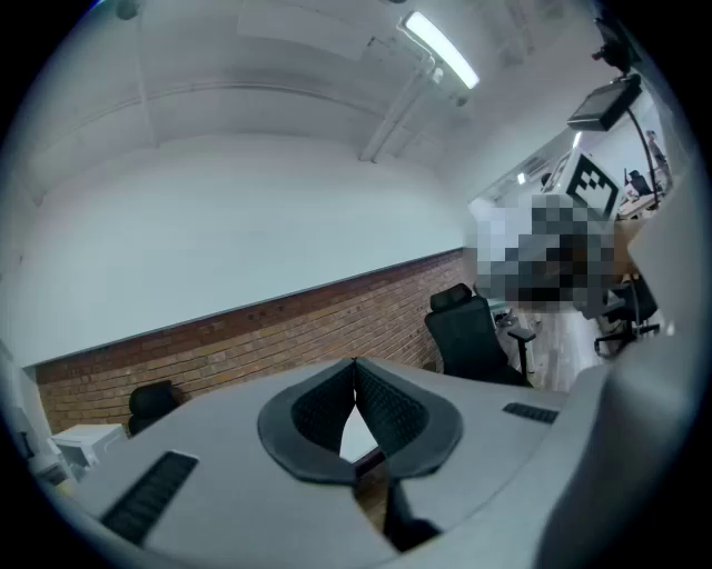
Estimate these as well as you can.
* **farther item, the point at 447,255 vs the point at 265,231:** point at 447,255
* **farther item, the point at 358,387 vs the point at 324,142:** point at 324,142
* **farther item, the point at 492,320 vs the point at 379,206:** point at 379,206
